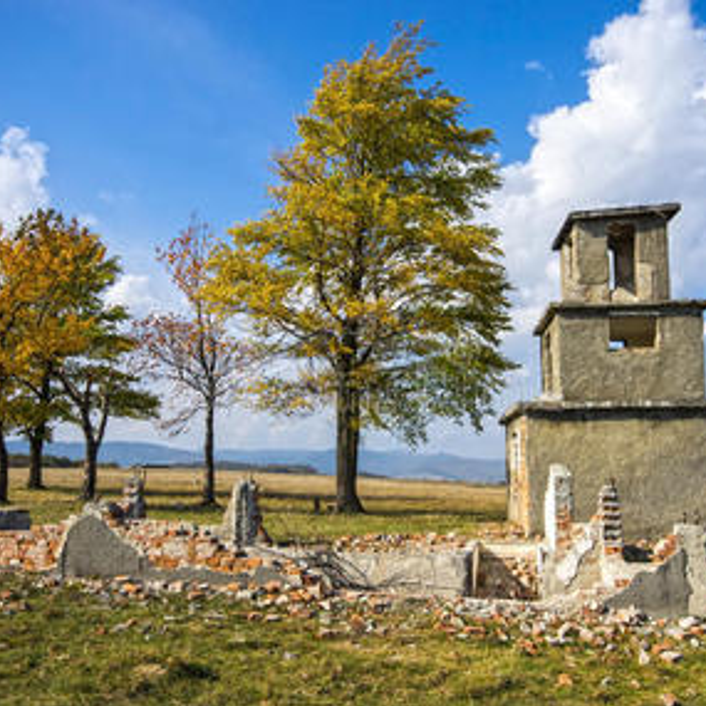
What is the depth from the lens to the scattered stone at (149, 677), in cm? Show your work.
Edge pixels: (132, 677), (166, 677)
Physical span across the line of sight ≈ 26.8 cm
Span in pixels = 166 − 132 = 34 px
Focal length ≈ 660 px
Depth = focal length × physical span / span in pixels = 660 × 26.8 / 34 = 520.2 cm
